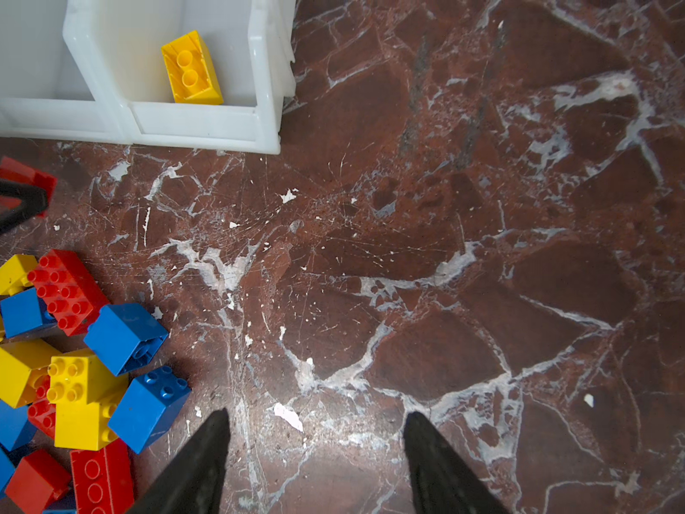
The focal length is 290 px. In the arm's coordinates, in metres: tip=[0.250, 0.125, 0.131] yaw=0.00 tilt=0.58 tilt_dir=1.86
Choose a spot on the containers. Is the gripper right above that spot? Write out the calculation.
Containers: at (197, 127)
Going straight down, the gripper lands at: (341, 345)
Gap right in the image ~ -0.096 m
Gap up in the image ~ 0.148 m
Image right, in the arm's axes = (cos(yaw), sin(yaw)) = (cos(0.00), sin(0.00)) = (1.000, 0.000)
Image up, in the arm's axes = (-sin(yaw), cos(yaw)) = (0.000, 1.000)
Move = gap right * image right + gap up * image up = -0.096 * (1.000, 0.000) + 0.148 * (0.000, 1.000) = (-0.096, 0.148) m
Goal = tip + move = (0.250, 0.125) + (-0.096, 0.148) = (0.154, 0.273) m
Length of the move = sqrt((-0.096)**2 + 0.148**2) = 0.176 m
Lined up (within 0.02 m)? 0.176 >= 0.02, so no
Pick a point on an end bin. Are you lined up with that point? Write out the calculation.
End bin: at (264, 89)
Going straight down, the gripper lands at: (341, 345)
Gap right in the image ~ -0.039 m
Gap up in the image ~ 0.154 m
Image right, in the arm's axes = (cos(yaw), sin(yaw)) = (cos(0.00), sin(0.00)) = (1.000, 0.000)
Image up, in the arm's axes = (-sin(yaw), cos(yaw)) = (0.000, 1.000)
Move = gap right * image right + gap up * image up = -0.039 * (1.000, 0.000) + 0.154 * (0.000, 1.000) = (-0.039, 0.154) m
Goal = tip + move = (0.250, 0.125) + (-0.039, 0.154) = (0.211, 0.279) m
Length of the move = sqrt((-0.039)**2 + 0.154**2) = 0.159 m
Lined up (within 0.02 m)? 0.159 >= 0.02, so no
